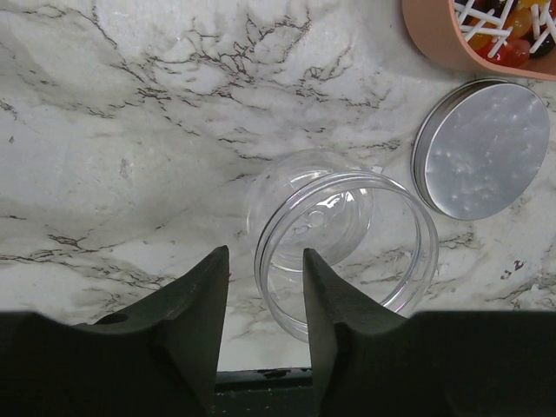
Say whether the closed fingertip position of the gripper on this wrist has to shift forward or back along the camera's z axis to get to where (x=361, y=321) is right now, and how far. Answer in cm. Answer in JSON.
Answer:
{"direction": "back", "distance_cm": 7.7}

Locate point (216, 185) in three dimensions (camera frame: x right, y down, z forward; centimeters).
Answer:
(-3.5, -1.5, 18.6)

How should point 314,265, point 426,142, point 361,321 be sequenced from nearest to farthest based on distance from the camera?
point 361,321 < point 314,265 < point 426,142

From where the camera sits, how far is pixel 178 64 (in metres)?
0.159

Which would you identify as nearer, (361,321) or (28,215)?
(361,321)

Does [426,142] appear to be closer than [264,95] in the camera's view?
No

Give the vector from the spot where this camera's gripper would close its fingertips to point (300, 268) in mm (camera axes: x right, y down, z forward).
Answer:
(19, 17, 70)

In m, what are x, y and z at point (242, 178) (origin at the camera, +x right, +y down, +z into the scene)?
(-0.021, -0.019, 0.187)

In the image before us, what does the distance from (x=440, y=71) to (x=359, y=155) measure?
2.46 inches

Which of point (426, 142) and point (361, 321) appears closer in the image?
point (361, 321)

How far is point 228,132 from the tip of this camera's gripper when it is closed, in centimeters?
6.9

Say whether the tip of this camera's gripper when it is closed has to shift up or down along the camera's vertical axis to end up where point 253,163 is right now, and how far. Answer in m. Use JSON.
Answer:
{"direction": "up", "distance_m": 0.045}

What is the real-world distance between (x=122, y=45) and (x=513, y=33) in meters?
0.191

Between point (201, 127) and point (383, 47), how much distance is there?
102 millimetres

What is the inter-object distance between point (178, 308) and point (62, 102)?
0.425 ft

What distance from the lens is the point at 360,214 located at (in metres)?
0.211

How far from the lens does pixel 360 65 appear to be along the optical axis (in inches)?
6.90

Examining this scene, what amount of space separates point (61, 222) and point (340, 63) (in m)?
0.167

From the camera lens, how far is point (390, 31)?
0.562 feet

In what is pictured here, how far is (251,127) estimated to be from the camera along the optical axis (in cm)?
17.7

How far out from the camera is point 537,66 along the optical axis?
16.9cm

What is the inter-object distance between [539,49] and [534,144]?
0.186 feet

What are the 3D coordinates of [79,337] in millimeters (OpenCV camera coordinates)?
(-25, 15, 42)

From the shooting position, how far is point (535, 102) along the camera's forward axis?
0.630ft

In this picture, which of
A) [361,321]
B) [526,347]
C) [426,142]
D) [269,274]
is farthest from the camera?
[269,274]

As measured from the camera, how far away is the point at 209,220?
19.3cm

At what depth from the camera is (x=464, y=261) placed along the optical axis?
24.5 cm
